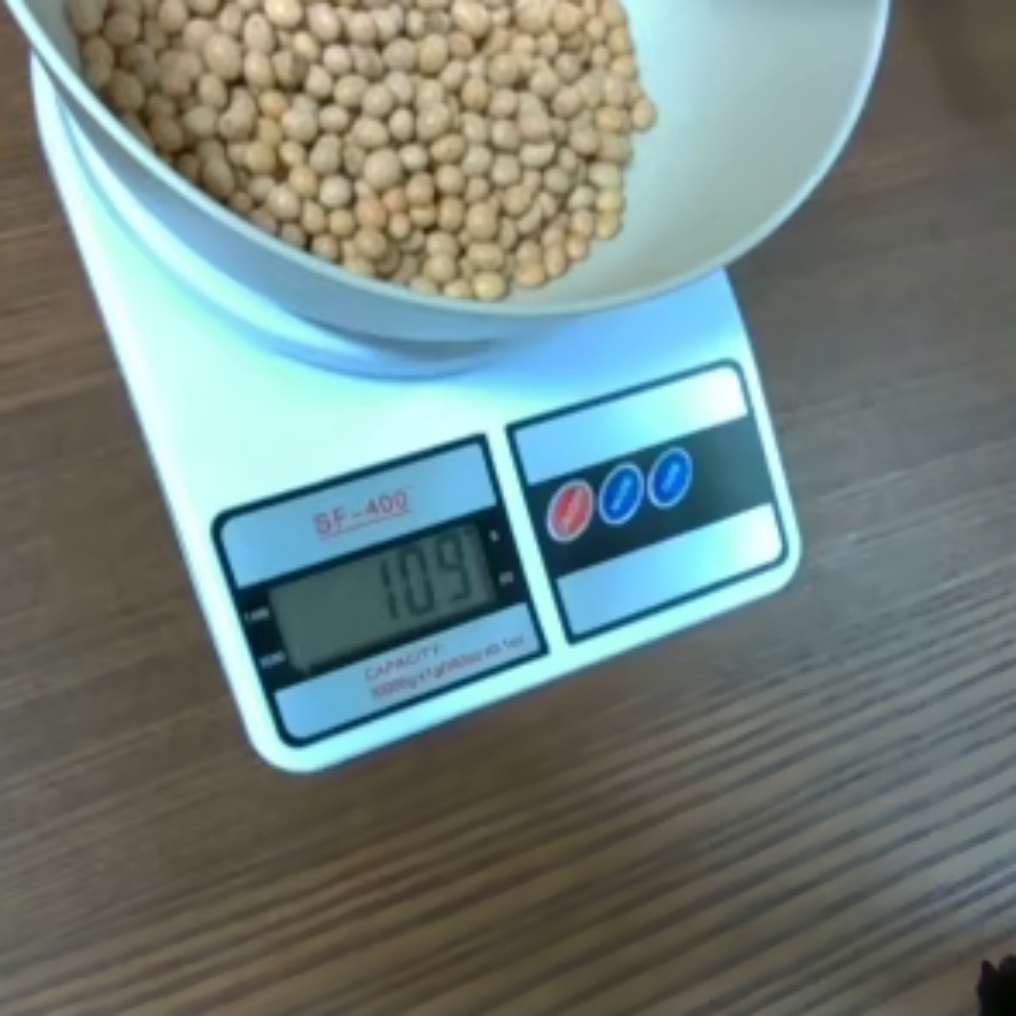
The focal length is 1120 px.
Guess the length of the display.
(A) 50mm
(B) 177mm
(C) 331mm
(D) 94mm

A

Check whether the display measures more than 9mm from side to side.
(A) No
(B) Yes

B

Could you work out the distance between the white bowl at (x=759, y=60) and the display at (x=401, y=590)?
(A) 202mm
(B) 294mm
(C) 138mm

C

